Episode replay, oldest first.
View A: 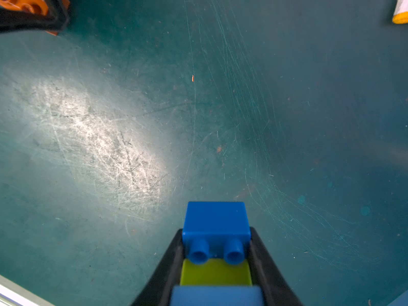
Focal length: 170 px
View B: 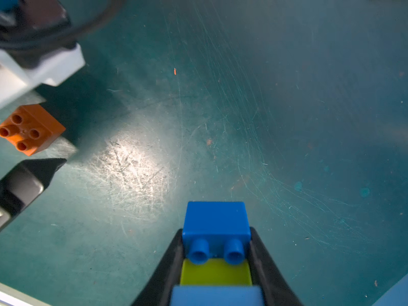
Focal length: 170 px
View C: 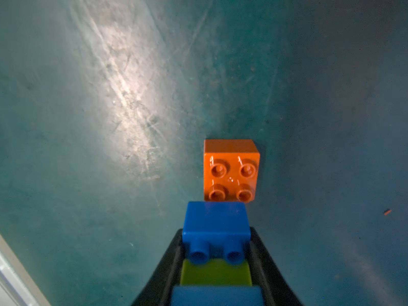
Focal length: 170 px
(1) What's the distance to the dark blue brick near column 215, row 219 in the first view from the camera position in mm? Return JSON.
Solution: {"answer_mm": 87}
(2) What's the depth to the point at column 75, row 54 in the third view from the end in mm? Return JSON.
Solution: {"answer_mm": 164}
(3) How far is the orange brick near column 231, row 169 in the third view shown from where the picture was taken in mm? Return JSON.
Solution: {"answer_mm": 97}
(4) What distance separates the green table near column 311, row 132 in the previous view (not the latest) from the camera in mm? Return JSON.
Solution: {"answer_mm": 218}
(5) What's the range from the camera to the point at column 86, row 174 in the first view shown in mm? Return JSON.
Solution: {"answer_mm": 195}
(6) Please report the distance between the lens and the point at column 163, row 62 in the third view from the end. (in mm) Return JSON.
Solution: {"answer_mm": 174}
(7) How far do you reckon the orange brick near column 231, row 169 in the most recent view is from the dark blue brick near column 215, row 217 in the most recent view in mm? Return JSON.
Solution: {"answer_mm": 26}
